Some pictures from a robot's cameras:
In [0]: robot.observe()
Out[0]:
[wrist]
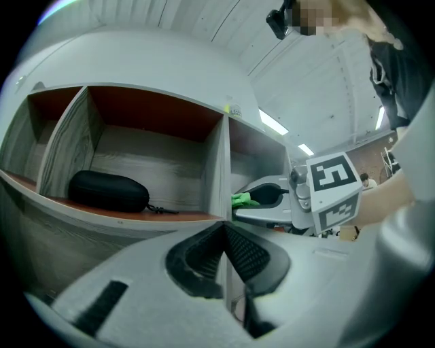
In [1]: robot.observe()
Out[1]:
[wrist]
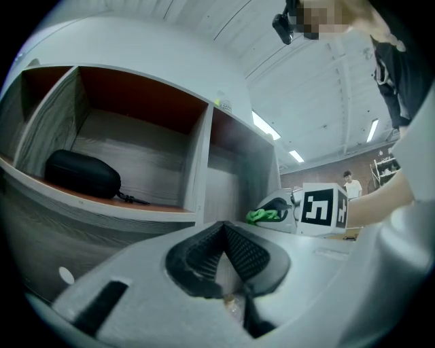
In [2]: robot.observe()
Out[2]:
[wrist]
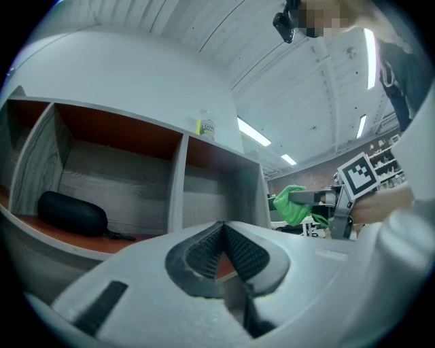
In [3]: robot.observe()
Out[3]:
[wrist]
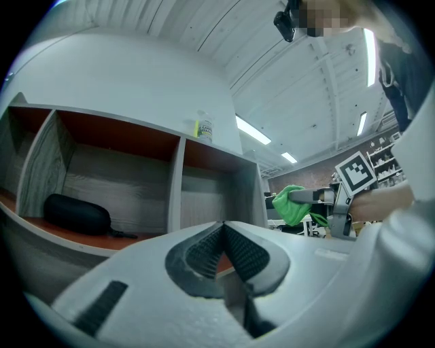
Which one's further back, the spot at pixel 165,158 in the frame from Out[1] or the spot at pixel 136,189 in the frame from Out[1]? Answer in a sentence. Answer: Out of the spot at pixel 165,158 in the frame from Out[1] and the spot at pixel 136,189 in the frame from Out[1], the one further from the camera is the spot at pixel 165,158 in the frame from Out[1].
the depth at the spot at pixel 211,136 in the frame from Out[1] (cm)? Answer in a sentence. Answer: Relative to the camera, the spot at pixel 211,136 in the frame from Out[1] sits at a depth of 29.7cm.
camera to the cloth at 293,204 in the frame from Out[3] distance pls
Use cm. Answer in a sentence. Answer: The image puts the cloth at 293,204 in the frame from Out[3] at a depth of 21.0cm.
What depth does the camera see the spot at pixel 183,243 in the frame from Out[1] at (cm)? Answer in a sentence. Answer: The range from the camera to the spot at pixel 183,243 in the frame from Out[1] is 6.4cm.
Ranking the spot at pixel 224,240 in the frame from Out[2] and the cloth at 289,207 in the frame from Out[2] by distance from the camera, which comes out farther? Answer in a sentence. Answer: Ranking the spot at pixel 224,240 in the frame from Out[2] and the cloth at 289,207 in the frame from Out[2] by depth, the farther comes out as the cloth at 289,207 in the frame from Out[2].
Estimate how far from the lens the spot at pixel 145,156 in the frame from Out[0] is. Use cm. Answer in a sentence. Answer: The estimated depth of the spot at pixel 145,156 in the frame from Out[0] from the camera is 22.6cm.
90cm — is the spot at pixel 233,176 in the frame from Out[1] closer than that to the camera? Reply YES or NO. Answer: YES
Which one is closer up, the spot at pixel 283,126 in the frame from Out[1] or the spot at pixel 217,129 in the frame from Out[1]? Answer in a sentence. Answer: Of the spot at pixel 283,126 in the frame from Out[1] and the spot at pixel 217,129 in the frame from Out[1], nearest the camera position is the spot at pixel 217,129 in the frame from Out[1].
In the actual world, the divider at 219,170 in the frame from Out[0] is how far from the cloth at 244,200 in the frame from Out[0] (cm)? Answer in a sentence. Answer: The Euclidean distance from the divider at 219,170 in the frame from Out[0] to the cloth at 244,200 in the frame from Out[0] measures 7.0cm.
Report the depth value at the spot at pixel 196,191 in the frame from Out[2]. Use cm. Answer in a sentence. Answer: The z-distance from the camera to the spot at pixel 196,191 in the frame from Out[2] is 31.0cm.
